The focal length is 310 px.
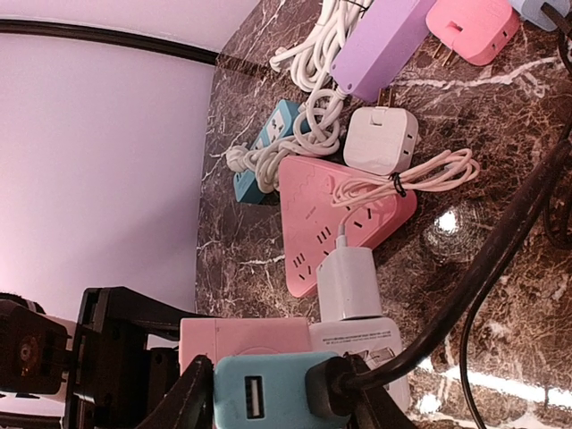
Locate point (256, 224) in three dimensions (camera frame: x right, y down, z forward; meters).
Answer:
(-0.030, 0.014, 0.440)

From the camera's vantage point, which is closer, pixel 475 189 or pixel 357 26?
pixel 475 189

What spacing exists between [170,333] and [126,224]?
576 millimetres

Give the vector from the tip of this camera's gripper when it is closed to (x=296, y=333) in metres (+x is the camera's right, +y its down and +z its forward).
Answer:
(0.008, 0.003, 0.041)

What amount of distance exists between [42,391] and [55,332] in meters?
0.03

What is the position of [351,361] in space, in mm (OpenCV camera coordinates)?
(21, 42, 79)

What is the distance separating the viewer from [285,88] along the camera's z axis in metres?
0.40

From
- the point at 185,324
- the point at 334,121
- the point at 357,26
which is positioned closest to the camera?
the point at 185,324

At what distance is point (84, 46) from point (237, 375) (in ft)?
2.91

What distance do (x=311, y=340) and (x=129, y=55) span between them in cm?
83.7

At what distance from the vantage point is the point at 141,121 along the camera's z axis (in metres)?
0.69

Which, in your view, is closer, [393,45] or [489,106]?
[489,106]

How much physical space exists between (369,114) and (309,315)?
208mm

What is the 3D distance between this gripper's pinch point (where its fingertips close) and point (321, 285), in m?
0.10

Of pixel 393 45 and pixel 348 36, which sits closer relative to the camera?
pixel 393 45

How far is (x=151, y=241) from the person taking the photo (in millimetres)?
681

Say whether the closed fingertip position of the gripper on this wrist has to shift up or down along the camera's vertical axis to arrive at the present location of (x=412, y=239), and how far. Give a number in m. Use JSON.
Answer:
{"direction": "up", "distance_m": 0.034}

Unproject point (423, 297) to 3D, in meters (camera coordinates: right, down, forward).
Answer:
(0.105, 0.059, 0.199)

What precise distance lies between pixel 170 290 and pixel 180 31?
66.0 cm

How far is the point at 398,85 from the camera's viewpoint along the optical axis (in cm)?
23.2

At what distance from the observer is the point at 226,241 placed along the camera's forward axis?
0.54m

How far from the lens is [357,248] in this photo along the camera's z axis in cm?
17.7

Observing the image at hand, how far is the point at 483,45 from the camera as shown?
0.15m

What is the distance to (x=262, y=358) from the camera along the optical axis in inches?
3.18

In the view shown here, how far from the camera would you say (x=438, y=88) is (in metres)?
0.20

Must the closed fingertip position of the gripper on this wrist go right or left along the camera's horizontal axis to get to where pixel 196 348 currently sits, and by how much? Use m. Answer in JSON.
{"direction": "left", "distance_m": 0.035}

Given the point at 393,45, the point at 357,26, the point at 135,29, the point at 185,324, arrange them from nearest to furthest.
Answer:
the point at 185,324 < the point at 393,45 < the point at 357,26 < the point at 135,29
